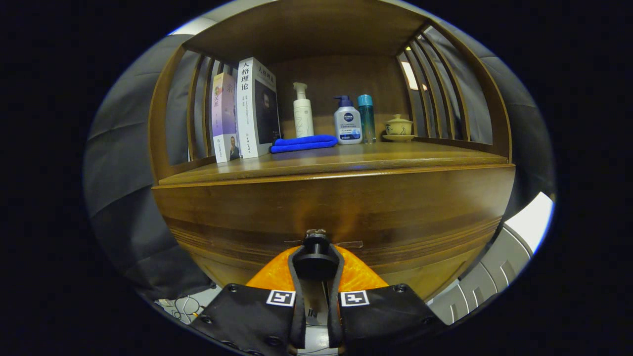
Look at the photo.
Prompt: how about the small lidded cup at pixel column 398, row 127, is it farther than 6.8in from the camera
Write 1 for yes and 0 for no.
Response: 1

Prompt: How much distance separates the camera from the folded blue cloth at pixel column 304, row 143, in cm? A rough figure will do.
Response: 31cm or so.

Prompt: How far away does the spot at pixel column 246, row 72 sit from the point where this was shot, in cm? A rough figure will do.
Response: Somewhere near 22cm.

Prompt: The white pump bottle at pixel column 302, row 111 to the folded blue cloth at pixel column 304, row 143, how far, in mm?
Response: Estimated: 104mm.

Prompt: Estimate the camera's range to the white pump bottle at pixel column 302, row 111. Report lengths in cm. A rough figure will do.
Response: I'd estimate 34cm.

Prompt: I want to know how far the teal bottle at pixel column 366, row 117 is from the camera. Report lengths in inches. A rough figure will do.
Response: Roughly 13in.

